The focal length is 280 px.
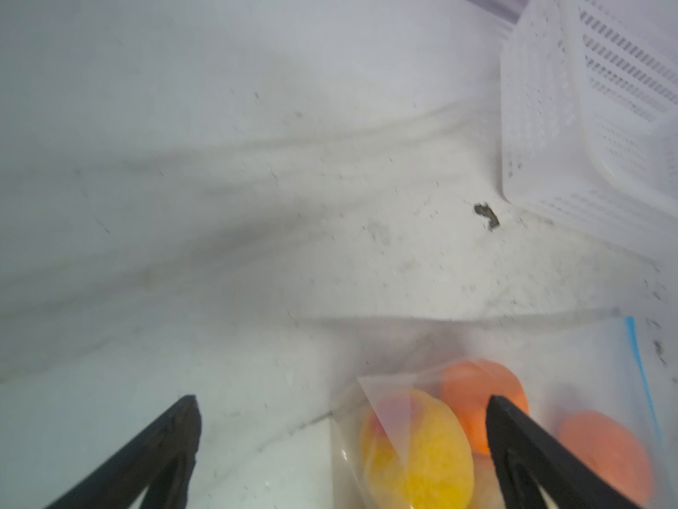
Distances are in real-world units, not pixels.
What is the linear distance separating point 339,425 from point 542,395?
0.186 m

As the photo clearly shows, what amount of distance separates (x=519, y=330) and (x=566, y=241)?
0.123 meters

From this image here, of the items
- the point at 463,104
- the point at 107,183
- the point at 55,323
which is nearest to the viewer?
the point at 55,323

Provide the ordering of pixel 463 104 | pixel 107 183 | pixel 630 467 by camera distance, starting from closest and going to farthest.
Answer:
pixel 107 183 → pixel 630 467 → pixel 463 104

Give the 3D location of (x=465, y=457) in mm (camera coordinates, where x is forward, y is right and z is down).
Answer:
(147, 66, 98)

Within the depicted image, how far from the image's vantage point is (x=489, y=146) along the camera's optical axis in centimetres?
30.0

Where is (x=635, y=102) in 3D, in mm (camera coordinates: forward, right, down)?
(375, 404, -193)

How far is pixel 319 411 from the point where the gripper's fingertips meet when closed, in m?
0.108

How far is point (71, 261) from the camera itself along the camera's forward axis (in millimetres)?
170

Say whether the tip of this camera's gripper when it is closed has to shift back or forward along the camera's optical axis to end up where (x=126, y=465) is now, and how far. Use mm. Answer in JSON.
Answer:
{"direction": "back", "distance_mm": 27}

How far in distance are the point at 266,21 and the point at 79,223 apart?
0.210 m

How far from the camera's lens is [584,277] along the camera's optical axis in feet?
0.980

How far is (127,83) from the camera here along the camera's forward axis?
202mm

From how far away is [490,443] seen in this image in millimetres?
94

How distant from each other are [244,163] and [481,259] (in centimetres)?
21.8

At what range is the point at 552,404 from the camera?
248 millimetres

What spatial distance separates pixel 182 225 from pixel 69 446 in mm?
123

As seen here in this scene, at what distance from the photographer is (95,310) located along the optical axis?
0.549 ft

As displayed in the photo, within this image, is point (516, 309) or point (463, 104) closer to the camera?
point (516, 309)

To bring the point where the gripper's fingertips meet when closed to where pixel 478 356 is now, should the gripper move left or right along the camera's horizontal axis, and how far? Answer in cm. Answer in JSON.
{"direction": "right", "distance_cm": 11.5}

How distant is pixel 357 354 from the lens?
0.677ft

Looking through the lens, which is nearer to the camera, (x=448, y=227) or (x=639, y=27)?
(x=448, y=227)

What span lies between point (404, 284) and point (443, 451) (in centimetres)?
11.1

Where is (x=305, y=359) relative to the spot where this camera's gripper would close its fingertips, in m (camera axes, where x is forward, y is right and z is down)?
(0.100, -0.024, 0.017)

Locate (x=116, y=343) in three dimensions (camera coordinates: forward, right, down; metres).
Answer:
(0.167, -0.127, 0.047)

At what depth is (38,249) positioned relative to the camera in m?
0.166
